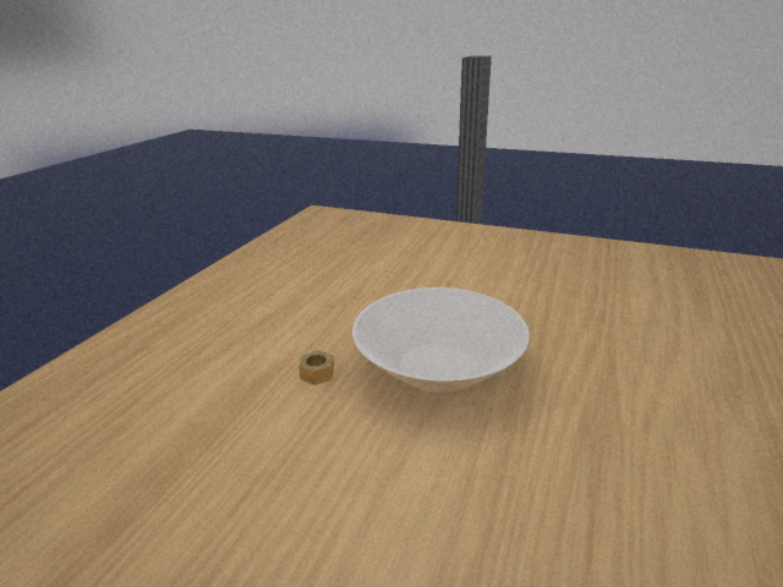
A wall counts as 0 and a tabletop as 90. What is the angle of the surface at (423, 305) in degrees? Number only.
42
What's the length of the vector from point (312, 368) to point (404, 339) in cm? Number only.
12.8
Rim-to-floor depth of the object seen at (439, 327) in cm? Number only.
5.5
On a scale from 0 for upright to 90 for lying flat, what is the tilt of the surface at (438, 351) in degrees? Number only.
90
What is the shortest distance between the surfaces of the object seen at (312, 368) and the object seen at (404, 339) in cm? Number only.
4.6
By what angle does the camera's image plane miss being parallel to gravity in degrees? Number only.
28
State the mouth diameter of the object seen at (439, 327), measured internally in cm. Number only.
19.9
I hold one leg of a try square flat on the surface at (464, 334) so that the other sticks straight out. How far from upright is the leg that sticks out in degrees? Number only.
45
